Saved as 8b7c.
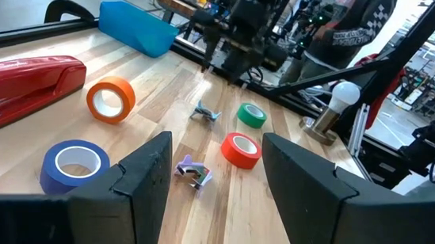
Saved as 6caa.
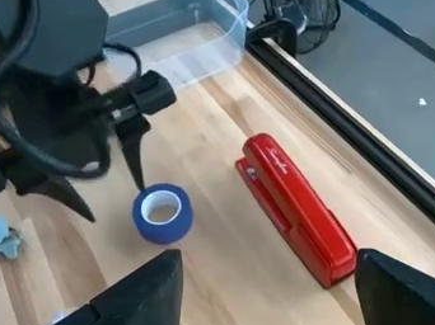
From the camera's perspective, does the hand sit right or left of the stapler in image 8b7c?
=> right
